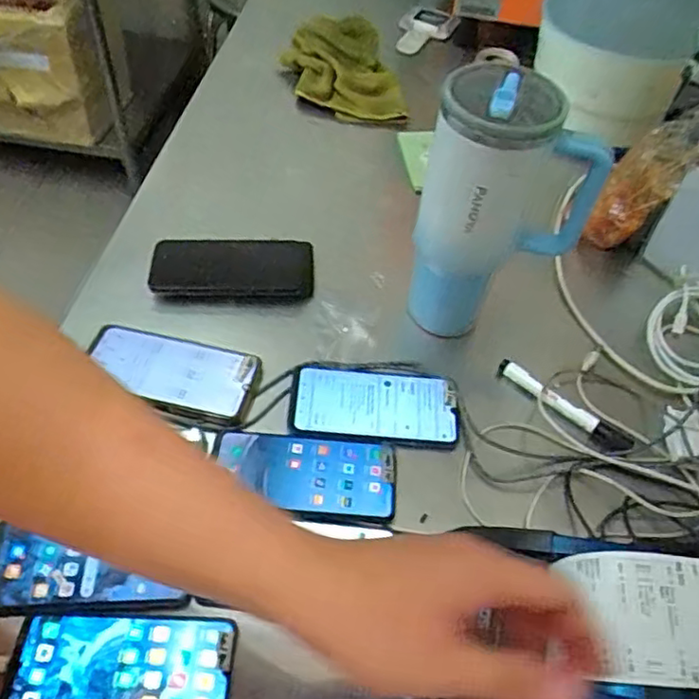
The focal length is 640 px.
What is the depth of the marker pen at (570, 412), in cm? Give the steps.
Edge pixels: (498, 368), (629, 450)
Real span across the view ≈ 15.1 cm
Span in the image = √((629 − 498)² + (450 − 368)²) = 155 px
Depth = focal length × real span ÷ span in the image = 640 × 15.1 ÷ 155 = 62.3 cm
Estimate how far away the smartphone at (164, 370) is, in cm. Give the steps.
Edge pixels: (87, 353), (256, 390)
Real span across the view ≈ 16.9 cm
Span in the image = √((256 − 87)² + (390 − 353)²) = 173 px
Depth = focal length × real span ÷ span in the image = 640 × 16.9 ÷ 173 = 62.5 cm
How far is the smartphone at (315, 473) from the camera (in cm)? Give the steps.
Edge pixels: (217, 461), (396, 477)
Real span across the view ≈ 16.0 cm
Span in the image = √((396 − 217)² + (477 − 461)²) = 180 px
Depth = focal length × real span ÷ span in the image = 640 × 16.0 ÷ 180 = 56.9 cm
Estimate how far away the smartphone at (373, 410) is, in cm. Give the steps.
Edge pixels: (290, 398), (459, 416)
Real span across the view ≈ 16.4 cm
Span in the image = √((459 − 290)² + (416 − 398)²) = 170 px
Depth = focal length × real span ÷ span in the image = 640 × 16.4 ÷ 170 = 61.7 cm
